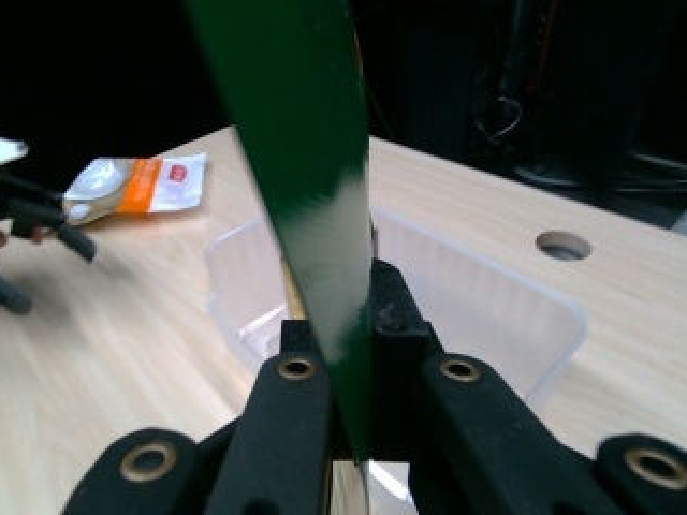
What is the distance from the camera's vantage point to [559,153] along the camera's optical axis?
1759 mm

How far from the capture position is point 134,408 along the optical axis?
0.340m

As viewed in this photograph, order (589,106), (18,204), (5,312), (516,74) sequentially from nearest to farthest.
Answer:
(18,204) → (5,312) → (589,106) → (516,74)

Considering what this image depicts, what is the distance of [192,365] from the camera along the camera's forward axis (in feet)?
1.219

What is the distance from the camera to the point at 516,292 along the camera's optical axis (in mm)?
307

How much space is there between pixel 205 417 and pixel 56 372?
0.146 meters

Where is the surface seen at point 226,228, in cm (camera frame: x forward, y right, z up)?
(52.9, -13.5, 3.3)

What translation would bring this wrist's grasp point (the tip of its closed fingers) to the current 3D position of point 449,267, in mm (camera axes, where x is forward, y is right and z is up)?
(231, 76, 0)

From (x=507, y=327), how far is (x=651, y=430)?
0.361 ft

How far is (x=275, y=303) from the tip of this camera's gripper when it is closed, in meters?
0.314

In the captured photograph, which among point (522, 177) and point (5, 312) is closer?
point (5, 312)

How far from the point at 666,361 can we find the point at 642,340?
2.2 centimetres

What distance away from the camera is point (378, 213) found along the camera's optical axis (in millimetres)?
373

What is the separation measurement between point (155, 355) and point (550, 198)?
1.472 ft

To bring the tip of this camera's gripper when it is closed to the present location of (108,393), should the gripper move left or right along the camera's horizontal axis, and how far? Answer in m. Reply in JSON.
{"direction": "left", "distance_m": 0.185}

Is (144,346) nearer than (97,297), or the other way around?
(144,346)

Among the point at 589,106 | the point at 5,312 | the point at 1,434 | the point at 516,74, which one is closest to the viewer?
the point at 1,434

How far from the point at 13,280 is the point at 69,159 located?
1.824 ft

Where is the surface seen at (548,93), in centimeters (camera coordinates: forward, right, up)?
(173.1, 73.0, 58.9)

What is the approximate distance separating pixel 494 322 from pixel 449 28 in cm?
127.3

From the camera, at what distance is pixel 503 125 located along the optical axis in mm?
1714

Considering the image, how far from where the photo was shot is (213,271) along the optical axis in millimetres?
356

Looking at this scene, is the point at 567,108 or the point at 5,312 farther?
the point at 567,108

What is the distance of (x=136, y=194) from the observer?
22.06 inches

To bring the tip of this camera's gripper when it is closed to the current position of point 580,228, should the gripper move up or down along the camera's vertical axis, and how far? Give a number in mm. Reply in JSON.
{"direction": "up", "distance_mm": 36}

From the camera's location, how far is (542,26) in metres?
1.652

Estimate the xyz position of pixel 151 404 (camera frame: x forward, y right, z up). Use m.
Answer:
(0.343, -0.146, -0.112)
